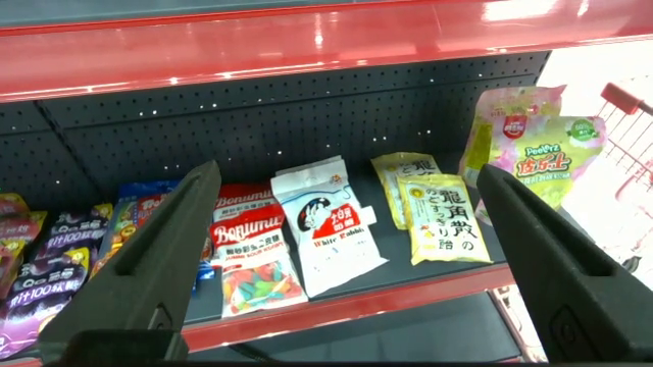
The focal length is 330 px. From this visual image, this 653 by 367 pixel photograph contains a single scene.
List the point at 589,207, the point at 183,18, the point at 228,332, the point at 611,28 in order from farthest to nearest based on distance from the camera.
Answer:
the point at 589,207 → the point at 228,332 → the point at 611,28 → the point at 183,18

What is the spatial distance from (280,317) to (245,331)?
0.056m

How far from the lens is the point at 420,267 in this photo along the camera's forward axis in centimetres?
54.7

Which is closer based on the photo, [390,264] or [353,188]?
[390,264]

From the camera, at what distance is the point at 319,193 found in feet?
1.959

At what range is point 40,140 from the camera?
558 millimetres

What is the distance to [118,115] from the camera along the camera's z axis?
556 millimetres

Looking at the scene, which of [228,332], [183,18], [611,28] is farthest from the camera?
[228,332]

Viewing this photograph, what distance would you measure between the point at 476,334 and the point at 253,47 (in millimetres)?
919

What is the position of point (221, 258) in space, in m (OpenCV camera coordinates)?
(-0.161, 0.107, 0.527)

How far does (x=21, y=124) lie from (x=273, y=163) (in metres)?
0.414

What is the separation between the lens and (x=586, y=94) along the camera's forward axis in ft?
2.312

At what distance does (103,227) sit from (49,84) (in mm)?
476

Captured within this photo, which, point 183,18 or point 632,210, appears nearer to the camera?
point 183,18

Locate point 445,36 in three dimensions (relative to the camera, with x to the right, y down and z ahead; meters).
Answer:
(0.083, -0.106, 0.228)

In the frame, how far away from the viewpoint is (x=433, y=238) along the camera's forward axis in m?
0.563

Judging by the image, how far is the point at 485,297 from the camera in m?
0.929

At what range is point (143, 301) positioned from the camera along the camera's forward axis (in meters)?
0.074

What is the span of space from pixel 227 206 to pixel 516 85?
624 millimetres

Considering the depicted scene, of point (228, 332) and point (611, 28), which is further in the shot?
point (228, 332)

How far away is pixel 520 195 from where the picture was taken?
0.353ft

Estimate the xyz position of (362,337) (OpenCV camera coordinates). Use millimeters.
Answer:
(98, 378, 855)
